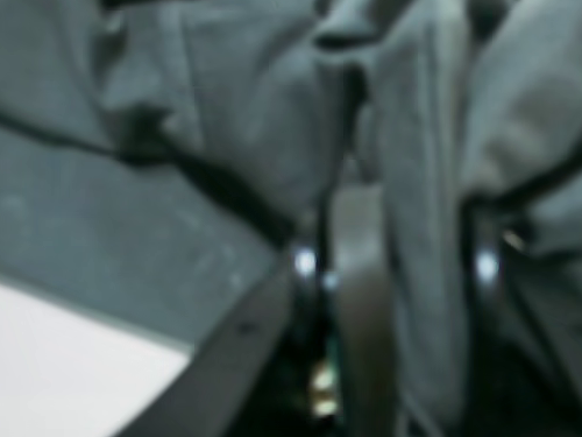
> Tell me how far into the scene pixel (207, 263) sits, measured from the camera.
[a] 178 millimeters [b] 51 millimeters [c] 95 millimeters
[a] 178 millimeters
> I want the one farther from the camera, pixel (32, 403) or pixel (375, 274).
[a] pixel (32, 403) [b] pixel (375, 274)
[a] pixel (32, 403)
> How far apart, point to point, are pixel (499, 287) and pixel (132, 71)?
[a] 113 millimeters [b] 206 millimeters
[a] 113 millimeters
> Under 70 millimeters from the camera, pixel (132, 71)?
[a] No [b] Yes
[a] No
> What's the camera's distance to pixel (129, 226)?
[a] 389 millimeters [b] 842 millimeters [c] 180 millimeters [d] 1821 millimeters
[c] 180 millimeters
> Estimate how far from the lens pixel (499, 287) is.
[a] 47 millimeters [b] 172 millimeters [c] 90 millimeters
[c] 90 millimeters
> How far is pixel (207, 263) to pixel (23, 99)?
[a] 59 millimeters [b] 36 millimeters [c] 96 millimeters
[a] 59 millimeters
